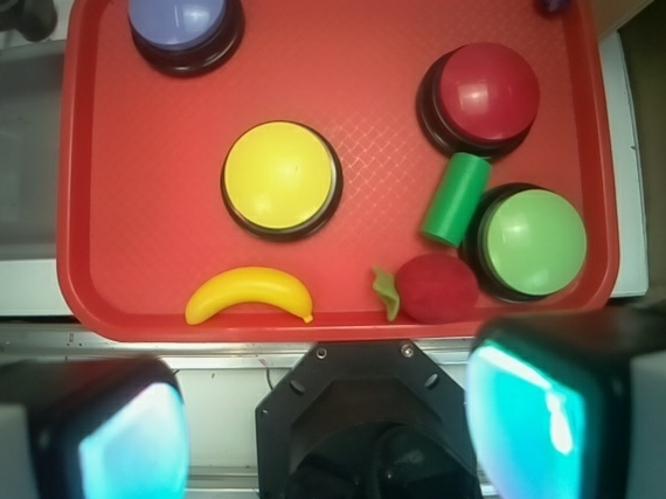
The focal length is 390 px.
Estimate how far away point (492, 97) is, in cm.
25.5
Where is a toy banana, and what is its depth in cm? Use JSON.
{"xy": [248, 293], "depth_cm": 25.9}
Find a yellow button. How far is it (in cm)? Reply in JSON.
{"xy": [281, 177], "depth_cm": 24.8}
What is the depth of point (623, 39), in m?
0.297
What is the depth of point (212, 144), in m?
0.285
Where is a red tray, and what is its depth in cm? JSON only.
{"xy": [362, 1], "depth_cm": 29.2}
